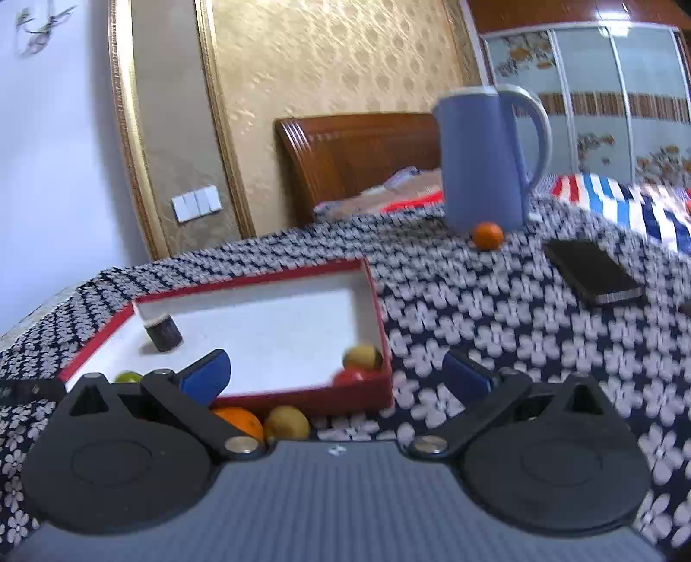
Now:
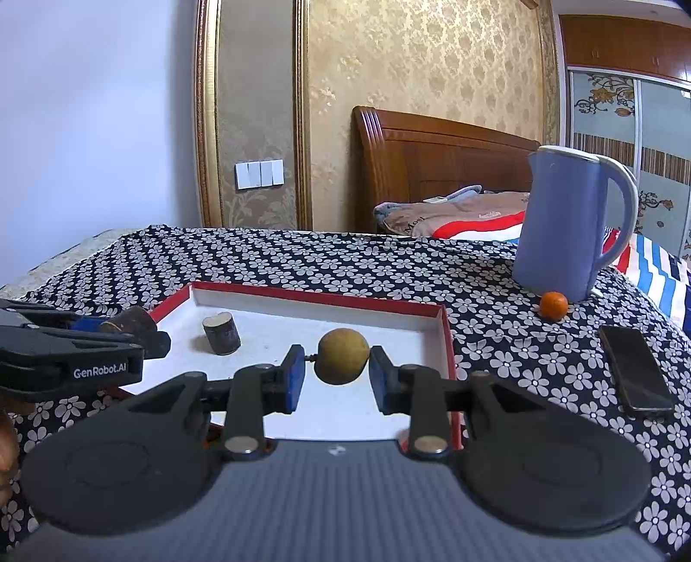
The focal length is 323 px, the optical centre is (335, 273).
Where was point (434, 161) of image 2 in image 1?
[363, 154]
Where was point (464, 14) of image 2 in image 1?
[366, 9]
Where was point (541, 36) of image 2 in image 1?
[447, 12]
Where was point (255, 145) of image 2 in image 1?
[187, 176]
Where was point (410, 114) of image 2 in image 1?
[330, 115]
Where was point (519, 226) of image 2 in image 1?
hidden
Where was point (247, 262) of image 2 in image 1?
[190, 277]
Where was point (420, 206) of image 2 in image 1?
[358, 199]
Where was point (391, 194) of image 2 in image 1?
[327, 194]
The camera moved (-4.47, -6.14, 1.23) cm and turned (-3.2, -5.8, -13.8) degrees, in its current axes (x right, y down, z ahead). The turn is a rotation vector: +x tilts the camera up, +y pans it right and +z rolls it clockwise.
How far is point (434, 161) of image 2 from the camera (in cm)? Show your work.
Same point in image 1: (363, 154)
Lens distortion: too large to triangulate
Depth ≈ 142.6 cm
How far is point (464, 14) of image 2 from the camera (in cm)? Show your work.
Same point in image 1: (366, 9)
Lens distortion: too large to triangulate
Depth ≈ 135.5 cm
